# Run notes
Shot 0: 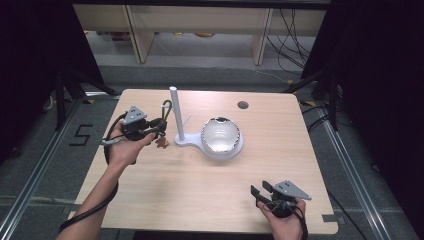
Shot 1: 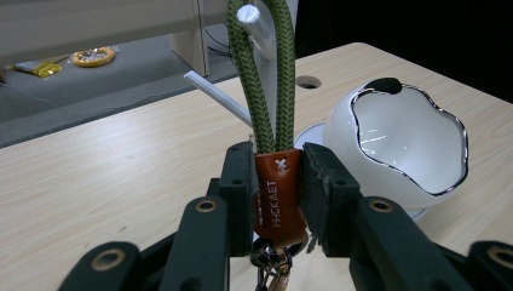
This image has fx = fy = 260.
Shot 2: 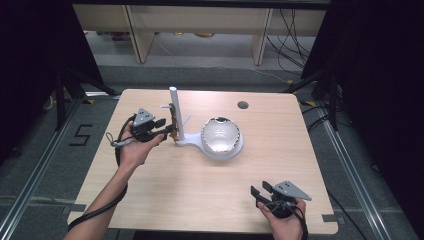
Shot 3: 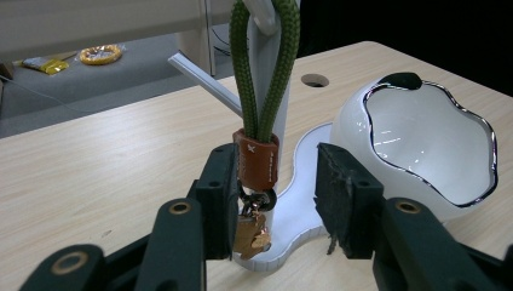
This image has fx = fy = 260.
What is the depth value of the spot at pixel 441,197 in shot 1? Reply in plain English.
The depth is 0.219 m.
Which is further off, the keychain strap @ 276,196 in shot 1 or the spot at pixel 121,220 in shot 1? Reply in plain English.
My answer is the spot at pixel 121,220 in shot 1.
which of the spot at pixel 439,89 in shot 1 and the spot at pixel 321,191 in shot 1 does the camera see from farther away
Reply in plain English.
Looks like the spot at pixel 439,89 in shot 1.
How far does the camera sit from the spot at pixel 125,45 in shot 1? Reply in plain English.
2.045 m, roughly.
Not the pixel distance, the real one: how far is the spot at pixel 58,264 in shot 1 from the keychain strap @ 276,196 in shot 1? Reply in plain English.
About 0.246 m, straight-line.
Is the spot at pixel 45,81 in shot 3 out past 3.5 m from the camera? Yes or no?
No
